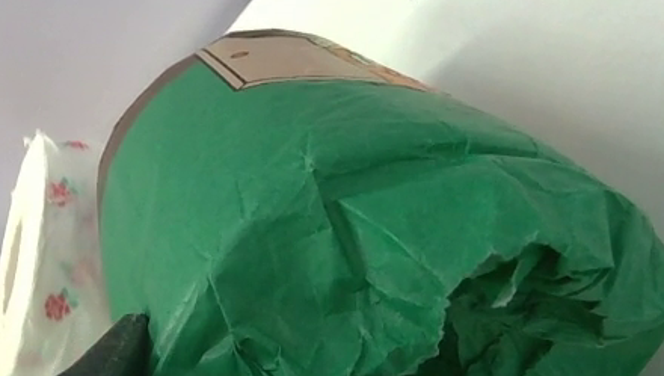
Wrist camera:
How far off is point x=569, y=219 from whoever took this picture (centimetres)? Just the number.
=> 11.2
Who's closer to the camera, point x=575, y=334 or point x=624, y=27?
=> point x=575, y=334
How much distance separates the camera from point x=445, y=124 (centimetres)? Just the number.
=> 11.4
